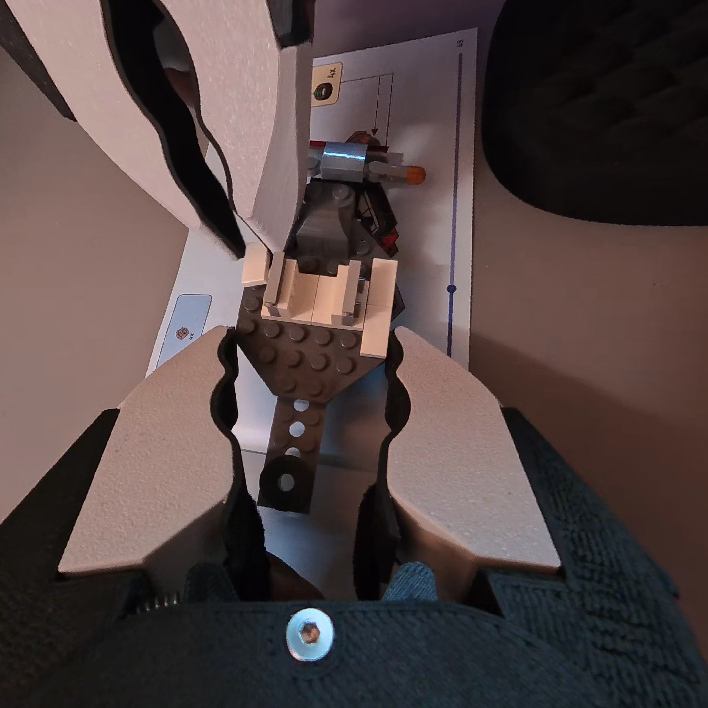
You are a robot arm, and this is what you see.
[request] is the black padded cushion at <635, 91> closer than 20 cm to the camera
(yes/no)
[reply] Yes
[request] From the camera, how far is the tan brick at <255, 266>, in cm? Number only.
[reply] 12.5
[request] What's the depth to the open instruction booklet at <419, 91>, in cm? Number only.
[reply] 18.3
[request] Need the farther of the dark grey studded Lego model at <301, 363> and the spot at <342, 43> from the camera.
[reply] spot at <342, 43>
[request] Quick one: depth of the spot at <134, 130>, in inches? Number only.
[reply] 3.9
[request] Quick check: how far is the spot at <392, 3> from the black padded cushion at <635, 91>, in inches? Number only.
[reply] 5.1
